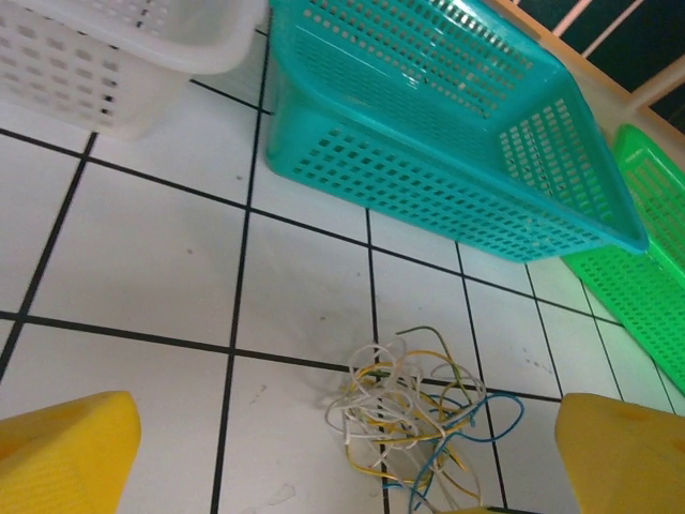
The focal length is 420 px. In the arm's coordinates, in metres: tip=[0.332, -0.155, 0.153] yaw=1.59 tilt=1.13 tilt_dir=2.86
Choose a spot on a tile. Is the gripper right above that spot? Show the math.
Tile: pixel (143, 261)
Where the gripper would land: (180, 477)
Gap right in the picture ≈ -0.041 m
Gap up in the picture ≈ 0.105 m
Picture right, in the arm's axes = (cos(yaw), sin(yaw)) = (cos(1.59), sin(1.59)) = (-0.019, 1.000)
Picture up, in the arm's axes = (-sin(yaw), cos(yaw)) = (-1.000, -0.019)
Move = gap right × picture right + gap up × picture up = -0.041 × (-0.019, 1.000) + 0.105 × (-1.000, -0.019) = (-0.104, -0.043) m
New position = tip + move = (0.332, -0.155) + (-0.104, -0.043) = (0.228, -0.198) m
Length of the move = √((-0.104)² + (-0.043)²) = 0.113 m
Lined up (within 0.02 m)? 0.113 ≥ 0.02, so no
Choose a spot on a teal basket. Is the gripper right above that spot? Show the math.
Teal basket: pixel (424, 112)
Where the gripper would land: (180, 477)
Gap right in the picture ≈ 0.185 m
Gap up in the picture ≈ 0.372 m
Picture right, in the arm's axes = (cos(yaw), sin(yaw)) = (cos(1.59), sin(1.59)) = (-0.019, 1.000)
Picture up, in the arm's axes = (-sin(yaw), cos(yaw)) = (-1.000, -0.019)
Move = gap right × picture right + gap up × picture up = 0.185 × (-0.019, 1.000) + 0.372 × (-1.000, -0.019) = (-0.376, 0.178) m
New position = tip + move = (0.332, -0.155) + (-0.376, 0.178) = (-0.044, 0.023) m
Length of the move = √((-0.376)² + 0.178²) = 0.416 m
Lined up (within 0.02 m)? 0.416 ≥ 0.02, so no
